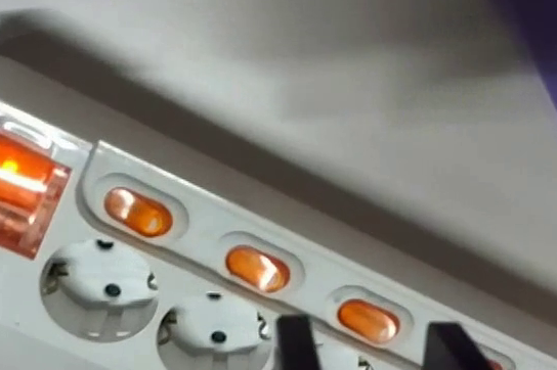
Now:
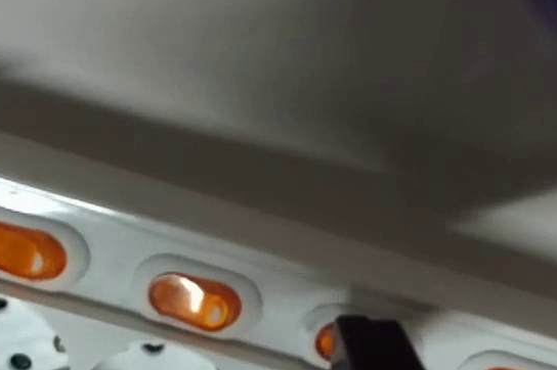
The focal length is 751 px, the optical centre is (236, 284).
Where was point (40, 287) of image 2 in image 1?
[149, 241]
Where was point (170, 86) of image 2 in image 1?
[261, 103]
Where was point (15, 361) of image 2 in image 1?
[109, 289]
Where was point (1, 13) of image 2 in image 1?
[146, 30]
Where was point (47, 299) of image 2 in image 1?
[152, 250]
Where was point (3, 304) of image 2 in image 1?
[109, 246]
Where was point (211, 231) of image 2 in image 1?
[278, 220]
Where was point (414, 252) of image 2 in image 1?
[417, 254]
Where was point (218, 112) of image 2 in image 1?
[293, 128]
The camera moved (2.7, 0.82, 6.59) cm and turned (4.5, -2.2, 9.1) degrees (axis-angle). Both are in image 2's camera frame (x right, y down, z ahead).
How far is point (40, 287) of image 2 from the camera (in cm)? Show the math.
Match in image 1: (149, 241)
Lens distortion: small
With the camera's turn undone = (149, 241) rotated by (-4.5, 2.2, -9.1) degrees = (177, 312)
Parallax in x = 177 − 40 = 137 px
Pixels from centre = 177 − 236 = -59 px
Depth = (focal length × move right − pixels from centre × move ahead) / parallax = (751 × 2.7 − (-59) × 6.59) / 137 = (2027.7 − (-388.81)) / 137 = 2416.51 / 137 = 17.6 cm
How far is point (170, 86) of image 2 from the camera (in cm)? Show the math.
Match in image 1: (261, 103)
Lens distortion: small
With the camera's turn undone = (261, 103) rotated by (-4.5, 2.2, -9.1) degrees = (265, 160)
Parallax in x = 265 − 170 = 95 px
Pixels from centre = 265 − 236 = 29 px
Depth = (focal length × move right − pixels from centre × move ahead) / parallax = (751 × 2.7 − 29 × 6.59) / 95 = (2027.7 − 191.11) / 95 = 1836.59 / 95 = 19.3 cm
